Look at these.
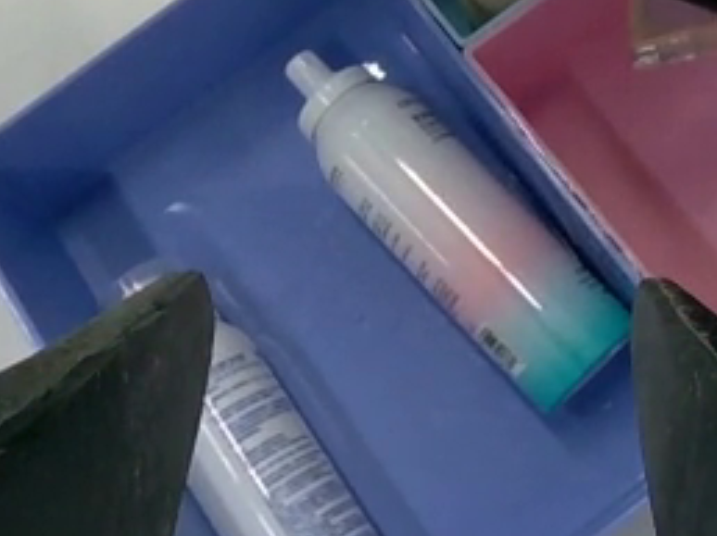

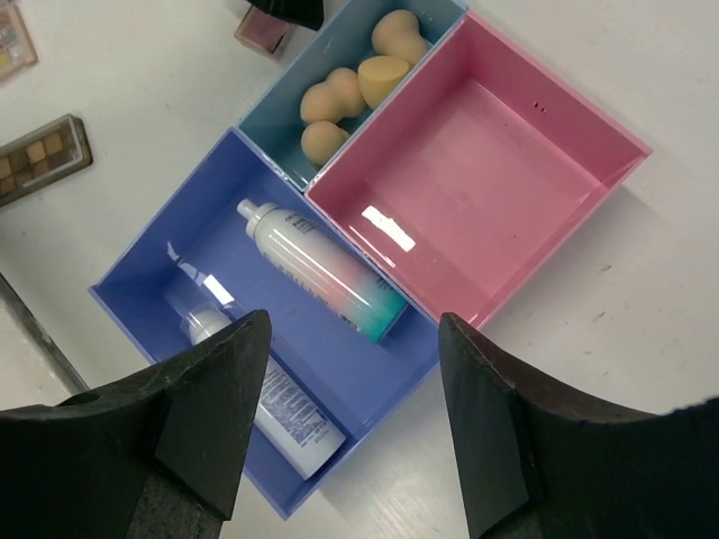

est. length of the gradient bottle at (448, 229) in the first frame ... 6.1 inches
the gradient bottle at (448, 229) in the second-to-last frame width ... 1.7 inches
